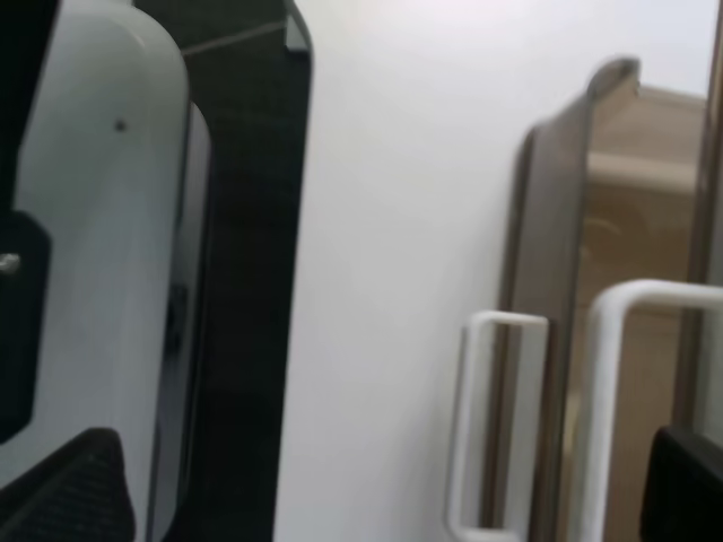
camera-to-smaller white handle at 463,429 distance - 28.6 centimetres
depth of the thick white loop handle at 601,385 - 17.0 centimetres
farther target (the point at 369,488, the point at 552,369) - The point at 369,488
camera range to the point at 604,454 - 16.8 centimetres
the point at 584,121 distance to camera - 29.6 centimetres
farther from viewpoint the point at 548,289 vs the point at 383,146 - The point at 383,146
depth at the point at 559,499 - 27.3 centimetres
